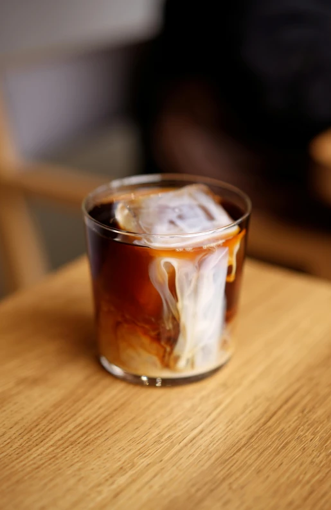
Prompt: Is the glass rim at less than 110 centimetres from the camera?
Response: yep

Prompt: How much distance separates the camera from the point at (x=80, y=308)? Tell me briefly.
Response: Roughly 50.2 centimetres from the viewpoint.

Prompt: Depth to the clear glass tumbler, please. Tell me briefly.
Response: Maybe 40.3 centimetres.

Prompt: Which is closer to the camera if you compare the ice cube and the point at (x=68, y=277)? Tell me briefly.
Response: The ice cube sits closer.

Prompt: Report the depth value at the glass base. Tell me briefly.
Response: Maybe 42.5 centimetres.

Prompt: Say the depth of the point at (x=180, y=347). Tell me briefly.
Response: Roughly 41.5 centimetres from the viewpoint.

